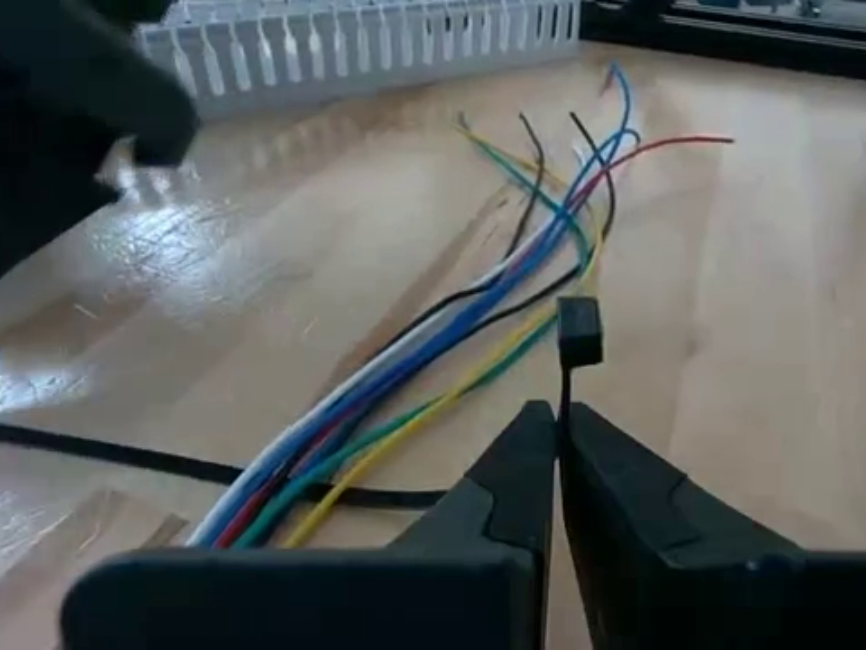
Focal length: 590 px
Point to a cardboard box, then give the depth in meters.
not in view
